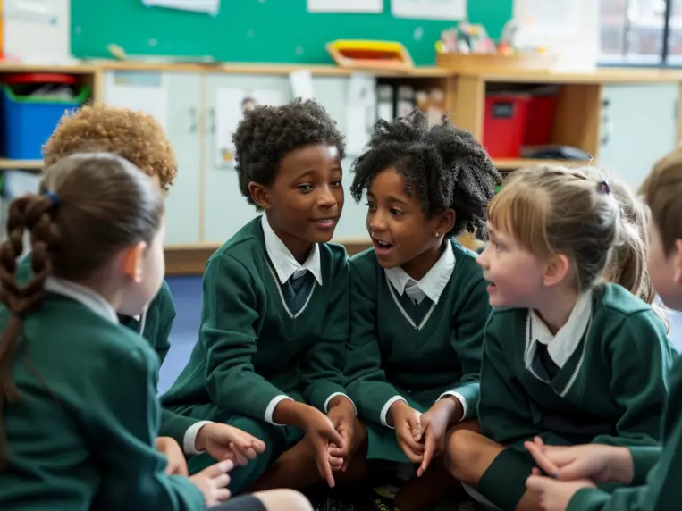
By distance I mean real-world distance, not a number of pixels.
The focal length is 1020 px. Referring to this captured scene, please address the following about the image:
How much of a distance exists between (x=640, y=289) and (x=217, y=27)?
115 inches

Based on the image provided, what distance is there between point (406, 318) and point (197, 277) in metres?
2.40

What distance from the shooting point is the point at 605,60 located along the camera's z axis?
5.05 meters

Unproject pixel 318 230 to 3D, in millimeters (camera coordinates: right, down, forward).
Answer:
(-41, -45, 1859)

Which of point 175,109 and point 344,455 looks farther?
point 175,109

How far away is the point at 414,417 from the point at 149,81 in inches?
97.7

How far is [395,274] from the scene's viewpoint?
6.21 ft

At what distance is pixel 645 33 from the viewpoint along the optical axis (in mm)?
5119

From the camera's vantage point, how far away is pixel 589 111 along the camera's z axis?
423 cm

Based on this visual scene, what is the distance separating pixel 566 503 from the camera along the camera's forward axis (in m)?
1.35

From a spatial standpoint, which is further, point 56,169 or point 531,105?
point 531,105

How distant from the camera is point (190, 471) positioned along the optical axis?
1.70m

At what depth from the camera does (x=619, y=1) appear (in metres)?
5.13

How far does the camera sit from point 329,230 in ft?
6.13

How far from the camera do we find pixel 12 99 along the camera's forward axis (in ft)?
12.2

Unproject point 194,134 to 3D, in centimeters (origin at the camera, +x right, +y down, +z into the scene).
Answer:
(-57, -47, 396)

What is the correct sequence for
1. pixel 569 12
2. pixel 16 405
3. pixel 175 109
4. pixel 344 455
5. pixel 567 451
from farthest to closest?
pixel 569 12 > pixel 175 109 > pixel 344 455 > pixel 567 451 > pixel 16 405

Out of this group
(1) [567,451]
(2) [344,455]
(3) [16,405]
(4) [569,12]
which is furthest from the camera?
(4) [569,12]

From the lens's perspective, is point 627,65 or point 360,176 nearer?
point 360,176

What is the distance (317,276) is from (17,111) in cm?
222

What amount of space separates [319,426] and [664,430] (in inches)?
24.8

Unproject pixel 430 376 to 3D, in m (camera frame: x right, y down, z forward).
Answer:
(0.17, 0.23, 1.92)

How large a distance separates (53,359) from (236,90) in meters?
2.95
